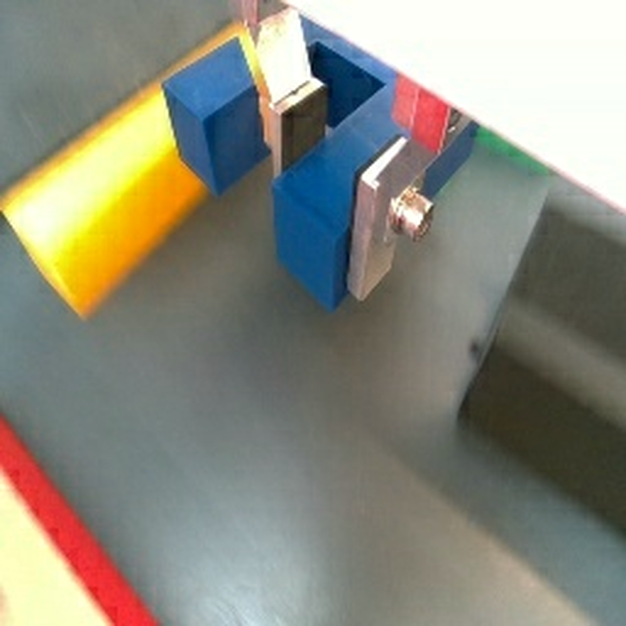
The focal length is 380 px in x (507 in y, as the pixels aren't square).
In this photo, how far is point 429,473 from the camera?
160 mm

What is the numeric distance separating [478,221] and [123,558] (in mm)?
222

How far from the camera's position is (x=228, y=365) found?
0.186m

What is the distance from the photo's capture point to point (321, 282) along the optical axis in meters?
0.146

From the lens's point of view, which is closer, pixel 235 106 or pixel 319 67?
pixel 235 106

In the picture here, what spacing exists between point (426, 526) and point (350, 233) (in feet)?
0.301

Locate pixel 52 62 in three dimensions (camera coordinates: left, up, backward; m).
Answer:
(0.168, 0.126, -0.252)

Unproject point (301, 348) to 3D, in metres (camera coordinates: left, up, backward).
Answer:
(0.002, -0.012, -0.189)

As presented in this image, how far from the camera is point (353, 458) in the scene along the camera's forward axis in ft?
0.537

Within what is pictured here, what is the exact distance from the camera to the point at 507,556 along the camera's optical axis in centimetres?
14.5

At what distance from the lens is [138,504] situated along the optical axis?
0.157 metres

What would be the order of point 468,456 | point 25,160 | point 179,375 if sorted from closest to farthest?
point 468,456 → point 179,375 → point 25,160

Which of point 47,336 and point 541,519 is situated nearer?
point 541,519

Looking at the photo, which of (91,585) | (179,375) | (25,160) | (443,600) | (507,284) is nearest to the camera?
(91,585)

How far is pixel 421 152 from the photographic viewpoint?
12.2 centimetres

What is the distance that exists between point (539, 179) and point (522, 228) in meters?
0.040

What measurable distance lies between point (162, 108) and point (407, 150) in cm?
16.1

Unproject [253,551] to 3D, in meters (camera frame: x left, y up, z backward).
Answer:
(0.020, -0.069, -0.148)

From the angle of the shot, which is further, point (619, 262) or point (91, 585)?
point (619, 262)

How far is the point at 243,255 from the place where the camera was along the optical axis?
219 millimetres

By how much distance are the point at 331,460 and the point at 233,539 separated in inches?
1.81

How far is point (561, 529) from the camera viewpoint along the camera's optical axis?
149mm

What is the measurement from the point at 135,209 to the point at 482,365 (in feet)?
0.589
